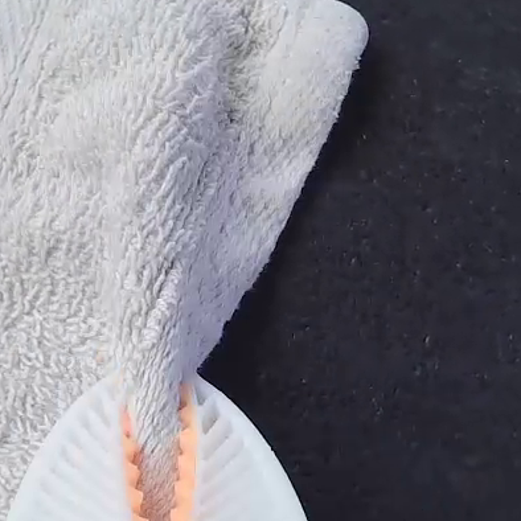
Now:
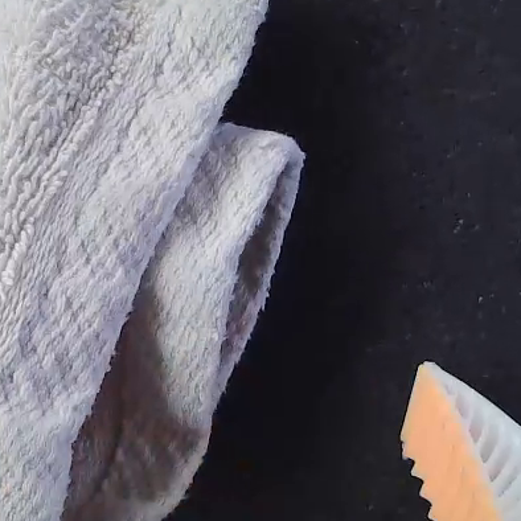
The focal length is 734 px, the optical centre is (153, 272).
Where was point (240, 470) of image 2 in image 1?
out of view
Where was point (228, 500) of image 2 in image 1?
out of view
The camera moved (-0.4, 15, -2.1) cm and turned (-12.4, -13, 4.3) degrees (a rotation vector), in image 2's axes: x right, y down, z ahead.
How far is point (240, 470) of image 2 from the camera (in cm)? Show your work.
In image 1: out of view, so can't triangulate
Depth by eye ≈ 12.2 cm
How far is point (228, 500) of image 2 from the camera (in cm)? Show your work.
In image 1: out of view, so can't triangulate
Depth by eye ≈ 12.2 cm
